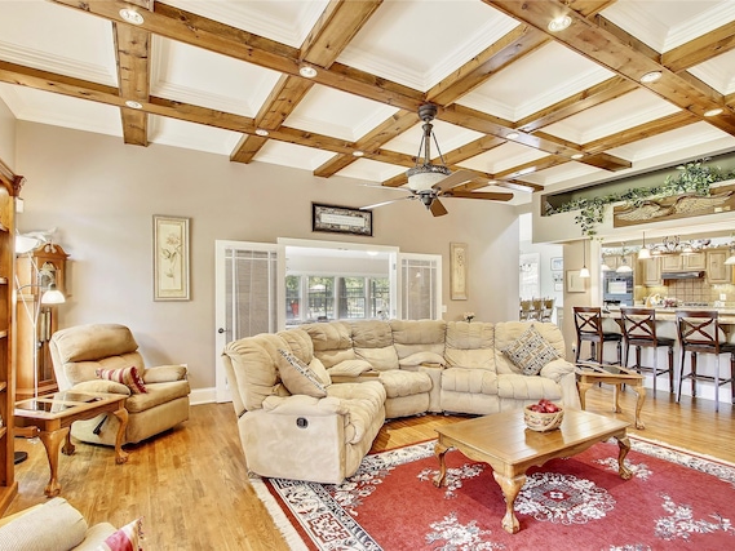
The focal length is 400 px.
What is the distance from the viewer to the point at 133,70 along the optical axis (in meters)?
2.94

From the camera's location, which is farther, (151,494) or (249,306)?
(249,306)

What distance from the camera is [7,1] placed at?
2.46 metres

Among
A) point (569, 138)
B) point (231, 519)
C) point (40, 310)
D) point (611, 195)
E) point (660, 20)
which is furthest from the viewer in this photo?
point (611, 195)

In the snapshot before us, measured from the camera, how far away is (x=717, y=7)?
2.71 m

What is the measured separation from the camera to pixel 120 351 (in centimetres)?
393

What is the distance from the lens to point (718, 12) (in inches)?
108

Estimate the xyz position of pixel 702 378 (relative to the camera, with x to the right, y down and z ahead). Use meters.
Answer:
(3.90, 1.21, 4.78)

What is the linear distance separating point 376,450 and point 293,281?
638 cm

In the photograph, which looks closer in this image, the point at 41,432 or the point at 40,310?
the point at 41,432

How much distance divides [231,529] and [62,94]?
3797 millimetres

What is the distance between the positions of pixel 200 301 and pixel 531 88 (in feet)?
14.1

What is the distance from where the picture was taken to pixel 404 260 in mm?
6552

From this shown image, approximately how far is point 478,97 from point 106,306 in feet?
14.7

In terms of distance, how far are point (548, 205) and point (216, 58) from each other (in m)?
5.85

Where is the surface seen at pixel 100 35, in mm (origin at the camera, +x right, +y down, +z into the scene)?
(-1944, -1744, 2802)

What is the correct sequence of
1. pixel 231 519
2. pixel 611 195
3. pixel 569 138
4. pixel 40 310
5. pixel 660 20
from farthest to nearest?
1. pixel 611 195
2. pixel 569 138
3. pixel 40 310
4. pixel 660 20
5. pixel 231 519

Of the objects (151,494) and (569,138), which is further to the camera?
(569,138)

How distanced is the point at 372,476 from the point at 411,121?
319cm

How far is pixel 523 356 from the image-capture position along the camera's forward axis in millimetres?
4413

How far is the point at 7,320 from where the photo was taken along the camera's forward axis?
244 cm

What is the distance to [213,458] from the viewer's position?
3.23 metres

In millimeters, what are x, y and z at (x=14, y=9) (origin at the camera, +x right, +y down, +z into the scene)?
(-2332, -1759, 2529)
